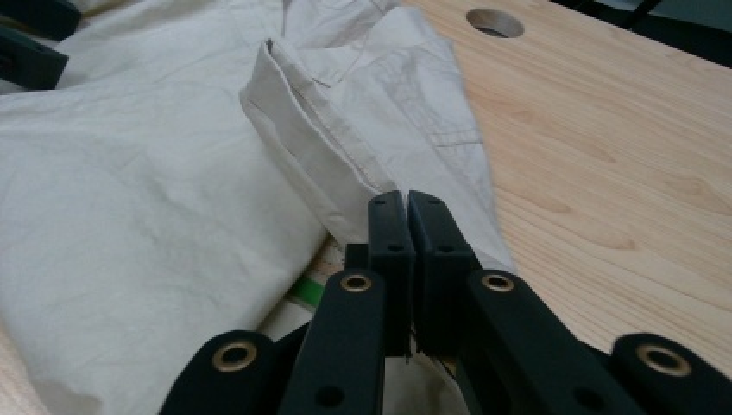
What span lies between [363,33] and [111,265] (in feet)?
0.66

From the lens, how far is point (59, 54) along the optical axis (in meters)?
0.18

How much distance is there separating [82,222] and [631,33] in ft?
1.38

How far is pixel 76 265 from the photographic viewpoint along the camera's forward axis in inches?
5.36

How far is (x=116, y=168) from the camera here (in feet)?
0.54

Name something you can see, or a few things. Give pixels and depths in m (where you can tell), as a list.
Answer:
- cloth (302, 130)
- green tag (302, 294): 0.135 m

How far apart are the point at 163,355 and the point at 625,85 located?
12.87 inches

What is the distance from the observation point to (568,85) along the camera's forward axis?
0.854 feet

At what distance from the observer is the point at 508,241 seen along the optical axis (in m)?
0.17

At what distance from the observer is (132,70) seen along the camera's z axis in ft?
0.69

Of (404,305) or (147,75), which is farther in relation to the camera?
(147,75)

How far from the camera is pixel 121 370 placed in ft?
0.39

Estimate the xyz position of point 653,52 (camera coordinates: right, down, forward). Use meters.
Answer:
(0.240, -0.129, 0.309)

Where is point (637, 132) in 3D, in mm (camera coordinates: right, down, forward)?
(174, -48, 237)

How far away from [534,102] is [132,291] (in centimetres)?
24.2

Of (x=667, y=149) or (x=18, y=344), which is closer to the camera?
(x=18, y=344)

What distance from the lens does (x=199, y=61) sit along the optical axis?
0.726 ft
